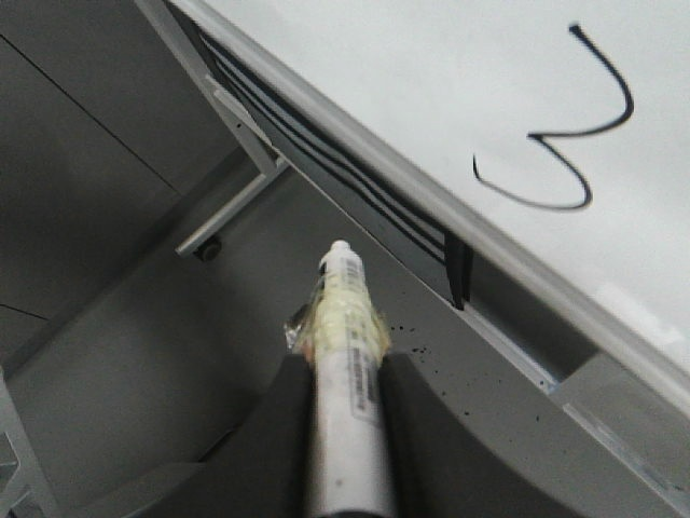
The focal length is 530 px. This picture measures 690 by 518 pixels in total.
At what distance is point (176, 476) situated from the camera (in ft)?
2.708

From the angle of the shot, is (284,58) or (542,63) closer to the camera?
(542,63)

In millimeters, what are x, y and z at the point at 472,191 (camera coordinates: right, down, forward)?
(66, -30, 283)

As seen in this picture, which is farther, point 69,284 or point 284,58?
point 69,284

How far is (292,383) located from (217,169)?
118.4cm

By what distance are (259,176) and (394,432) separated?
3.855 ft

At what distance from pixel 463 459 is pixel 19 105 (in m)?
0.939

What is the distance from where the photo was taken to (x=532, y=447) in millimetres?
984

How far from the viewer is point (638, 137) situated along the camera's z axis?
210 mm

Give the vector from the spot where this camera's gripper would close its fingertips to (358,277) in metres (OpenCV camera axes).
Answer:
(0.002, -0.024, 0.022)

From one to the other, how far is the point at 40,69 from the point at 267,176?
51.4 cm

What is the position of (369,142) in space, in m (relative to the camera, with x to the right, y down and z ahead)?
(0.012, -0.064, 0.324)

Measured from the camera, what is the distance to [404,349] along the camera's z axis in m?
1.096

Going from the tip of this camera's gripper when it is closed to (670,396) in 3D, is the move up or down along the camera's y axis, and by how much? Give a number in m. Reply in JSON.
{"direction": "down", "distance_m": 0.036}

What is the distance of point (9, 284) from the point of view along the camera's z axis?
1.071 meters

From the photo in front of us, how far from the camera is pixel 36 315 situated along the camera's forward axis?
3.895ft

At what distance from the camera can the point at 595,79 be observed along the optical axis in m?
0.213

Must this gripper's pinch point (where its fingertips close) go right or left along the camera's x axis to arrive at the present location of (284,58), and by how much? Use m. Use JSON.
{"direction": "left", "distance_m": 0.044}

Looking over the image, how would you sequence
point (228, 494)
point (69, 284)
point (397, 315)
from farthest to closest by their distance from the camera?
1. point (69, 284)
2. point (397, 315)
3. point (228, 494)

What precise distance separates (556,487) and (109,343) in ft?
3.266

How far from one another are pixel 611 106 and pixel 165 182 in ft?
3.489

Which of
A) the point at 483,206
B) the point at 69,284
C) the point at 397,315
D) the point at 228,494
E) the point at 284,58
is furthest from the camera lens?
the point at 69,284

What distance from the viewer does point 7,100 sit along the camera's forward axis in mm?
798

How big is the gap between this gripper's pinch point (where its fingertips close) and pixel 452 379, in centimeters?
98.7

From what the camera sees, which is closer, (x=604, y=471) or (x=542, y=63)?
(x=542, y=63)

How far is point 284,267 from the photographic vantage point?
1.214 metres

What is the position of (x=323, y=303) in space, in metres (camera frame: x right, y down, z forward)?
(-0.006, 0.013, 0.125)
